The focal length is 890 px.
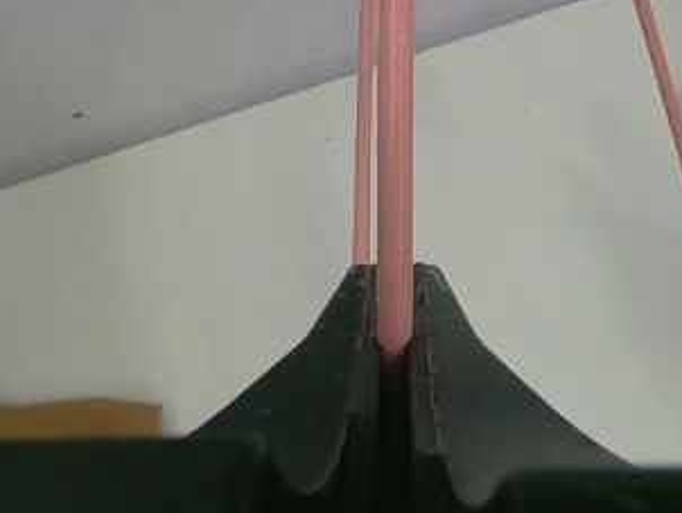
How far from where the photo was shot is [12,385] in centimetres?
57.6

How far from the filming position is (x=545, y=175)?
599 mm

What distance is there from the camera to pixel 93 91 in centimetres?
58.1

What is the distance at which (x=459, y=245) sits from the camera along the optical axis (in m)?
0.58

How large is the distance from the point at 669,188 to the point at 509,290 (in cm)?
13.4

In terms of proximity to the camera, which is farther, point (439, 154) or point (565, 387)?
point (439, 154)

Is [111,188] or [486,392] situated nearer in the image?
[486,392]

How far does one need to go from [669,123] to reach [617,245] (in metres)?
0.09

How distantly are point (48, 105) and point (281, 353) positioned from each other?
22.2 centimetres

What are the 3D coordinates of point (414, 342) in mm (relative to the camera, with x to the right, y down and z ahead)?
(9, 10, 110)

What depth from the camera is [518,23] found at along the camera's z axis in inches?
25.50

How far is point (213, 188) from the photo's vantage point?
2.025 feet

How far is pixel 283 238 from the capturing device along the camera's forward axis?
23.56 inches

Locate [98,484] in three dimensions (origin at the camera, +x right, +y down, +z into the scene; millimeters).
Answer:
(-9, 8, 35)

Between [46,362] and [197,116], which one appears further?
[197,116]

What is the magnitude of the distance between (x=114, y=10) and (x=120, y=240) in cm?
16.1

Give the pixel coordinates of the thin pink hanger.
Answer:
(391, 39)

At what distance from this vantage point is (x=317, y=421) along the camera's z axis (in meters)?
0.09
